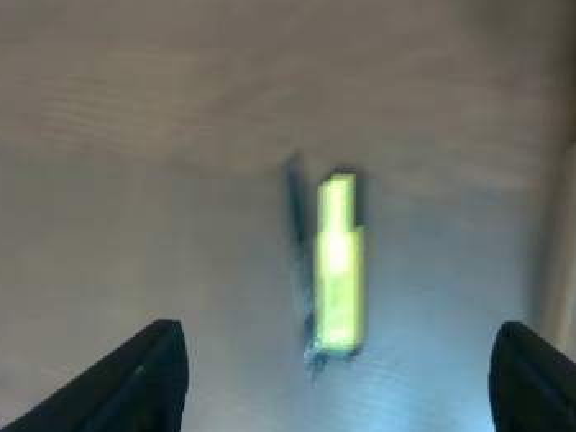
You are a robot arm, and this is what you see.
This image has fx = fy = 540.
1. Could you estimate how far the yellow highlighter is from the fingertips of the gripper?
Looks like 24.8 centimeters.
